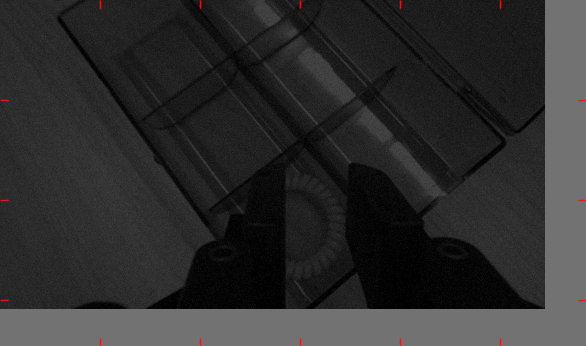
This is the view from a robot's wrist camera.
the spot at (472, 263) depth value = 65 mm
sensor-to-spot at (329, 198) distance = 190 mm
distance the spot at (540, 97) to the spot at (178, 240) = 219 mm
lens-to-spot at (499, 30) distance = 212 mm
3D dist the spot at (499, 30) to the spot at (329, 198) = 145 mm
